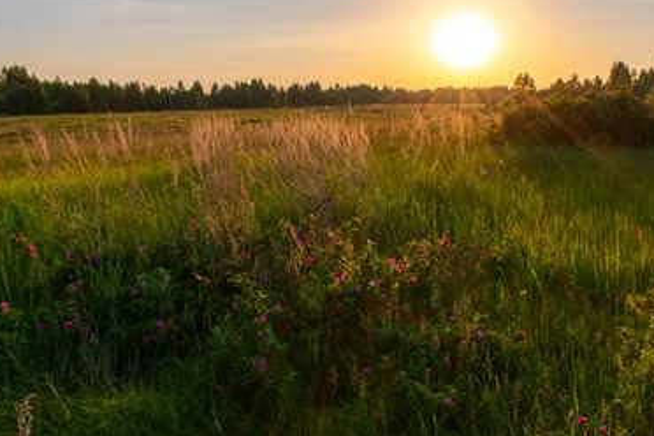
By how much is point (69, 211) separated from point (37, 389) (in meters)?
2.78

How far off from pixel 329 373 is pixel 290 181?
137 inches

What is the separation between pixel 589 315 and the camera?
3.01 metres

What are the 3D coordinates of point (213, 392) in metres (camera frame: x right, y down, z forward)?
(-0.49, 0.77, 2.62)

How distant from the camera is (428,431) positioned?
6.97ft

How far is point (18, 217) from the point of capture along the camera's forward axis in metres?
5.57

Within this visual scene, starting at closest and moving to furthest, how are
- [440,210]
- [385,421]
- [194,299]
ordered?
[385,421] < [194,299] < [440,210]

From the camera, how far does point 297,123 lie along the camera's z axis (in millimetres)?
8344

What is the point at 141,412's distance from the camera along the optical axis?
251 centimetres

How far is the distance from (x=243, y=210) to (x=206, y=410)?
5.54ft

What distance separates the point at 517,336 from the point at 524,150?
24.1 ft

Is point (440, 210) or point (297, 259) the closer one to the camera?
point (297, 259)

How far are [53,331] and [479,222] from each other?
3.11 meters

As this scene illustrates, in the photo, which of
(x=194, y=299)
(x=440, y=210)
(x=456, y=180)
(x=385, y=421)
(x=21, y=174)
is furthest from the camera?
(x=21, y=174)

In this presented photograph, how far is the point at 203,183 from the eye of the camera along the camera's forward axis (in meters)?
4.74

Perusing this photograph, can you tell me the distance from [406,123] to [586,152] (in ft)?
10.2

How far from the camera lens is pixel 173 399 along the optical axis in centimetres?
259

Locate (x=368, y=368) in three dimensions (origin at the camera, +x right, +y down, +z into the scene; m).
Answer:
(0.18, 0.65, 2.50)

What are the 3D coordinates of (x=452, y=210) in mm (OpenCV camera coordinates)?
(1153, -72, 5284)

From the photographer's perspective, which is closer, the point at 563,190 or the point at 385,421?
the point at 385,421

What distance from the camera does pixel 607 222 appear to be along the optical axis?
4708mm

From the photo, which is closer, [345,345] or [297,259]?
[345,345]

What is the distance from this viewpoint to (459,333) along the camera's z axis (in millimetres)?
2667
